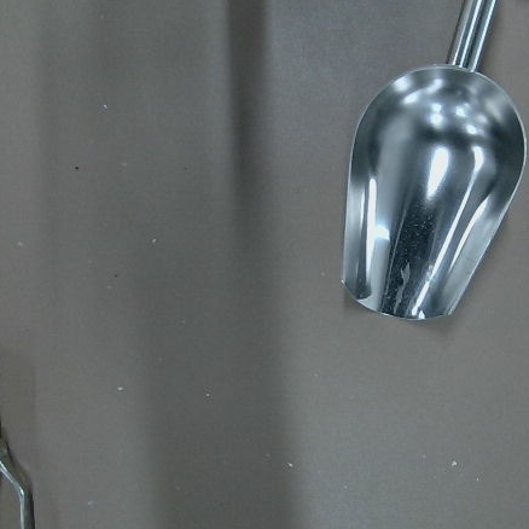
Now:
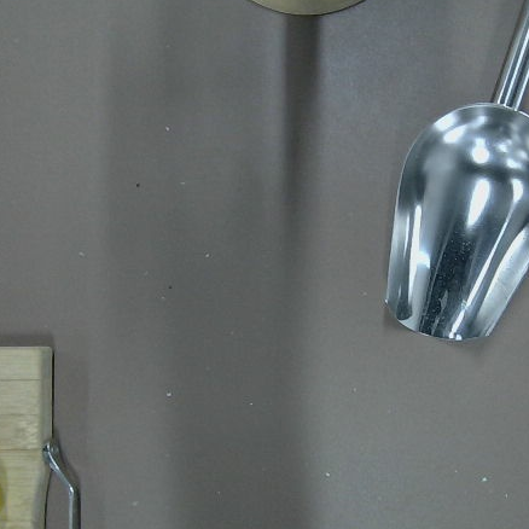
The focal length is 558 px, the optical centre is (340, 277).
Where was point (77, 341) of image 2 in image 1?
[21, 336]
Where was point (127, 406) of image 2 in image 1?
[77, 402]
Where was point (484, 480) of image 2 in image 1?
[454, 464]
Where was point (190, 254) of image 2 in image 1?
[135, 239]
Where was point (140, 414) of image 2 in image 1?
[91, 410]
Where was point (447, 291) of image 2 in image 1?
[409, 268]
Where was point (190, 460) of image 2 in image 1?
[146, 456]
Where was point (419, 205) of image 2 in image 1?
[374, 177]
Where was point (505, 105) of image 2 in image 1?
[461, 66]
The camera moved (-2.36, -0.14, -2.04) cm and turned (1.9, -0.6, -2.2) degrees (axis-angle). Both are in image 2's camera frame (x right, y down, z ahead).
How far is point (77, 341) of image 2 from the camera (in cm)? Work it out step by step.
In image 1: (21, 336)
Lens distortion: small
Corrected for the turn = (21, 336) rotated by (-1.9, 0.6, 2.2) degrees = (25, 342)
Parallax in x = 25 − 77 = -52 px
Pixels from centre = 25 − 340 = -315 px
Depth = (focal length × move right − pixels from centre × move ahead) / parallax = (558 × (-2.36) − (-315) × (-2.04)) / (-52) = (-1316.88 − 642.6) / (-52) = -1959.48 / (-52) = 37.7 cm
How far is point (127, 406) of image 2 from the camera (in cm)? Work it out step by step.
In image 1: (77, 402)
Lens distortion: small
Corrected for the turn = (77, 402) rotated by (-1.9, 0.6, 2.2) degrees = (77, 411)
Parallax in x = 77 − 127 = -50 px
Pixels from centre = 77 − 340 = -263 px
Depth = (focal length × move right − pixels from centre × move ahead) / parallax = (558 × (-2.36) − (-263) × (-2.04)) / (-50) = (-1316.88 − 536.52) / (-50) = -1853.4 / (-50) = 37.1 cm
